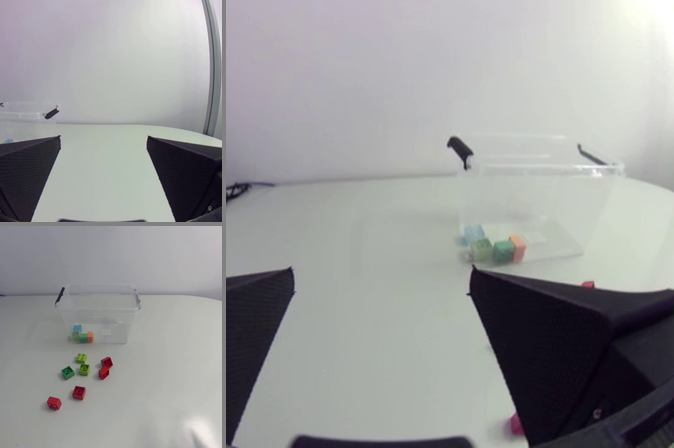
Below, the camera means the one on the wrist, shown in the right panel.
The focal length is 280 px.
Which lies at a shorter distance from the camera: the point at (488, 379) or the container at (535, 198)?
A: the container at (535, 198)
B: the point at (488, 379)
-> B
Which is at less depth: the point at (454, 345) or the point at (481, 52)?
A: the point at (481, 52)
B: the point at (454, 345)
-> B
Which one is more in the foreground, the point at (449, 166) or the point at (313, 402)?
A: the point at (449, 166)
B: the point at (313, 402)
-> B
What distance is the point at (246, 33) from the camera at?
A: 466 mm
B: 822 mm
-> A
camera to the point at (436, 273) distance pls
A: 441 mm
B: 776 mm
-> A
